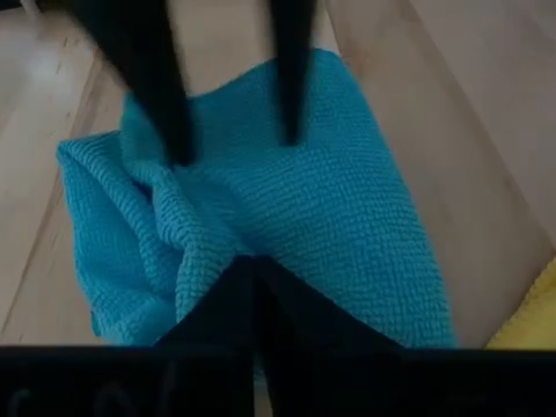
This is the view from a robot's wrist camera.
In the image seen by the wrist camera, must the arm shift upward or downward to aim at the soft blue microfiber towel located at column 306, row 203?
Up.
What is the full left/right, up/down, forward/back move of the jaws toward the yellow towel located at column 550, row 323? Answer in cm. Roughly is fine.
Right by 8 cm / down by 1 cm / back by 1 cm.
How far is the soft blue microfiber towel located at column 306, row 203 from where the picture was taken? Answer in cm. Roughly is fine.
Around 11 cm.
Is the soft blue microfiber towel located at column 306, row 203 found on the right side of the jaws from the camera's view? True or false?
True.
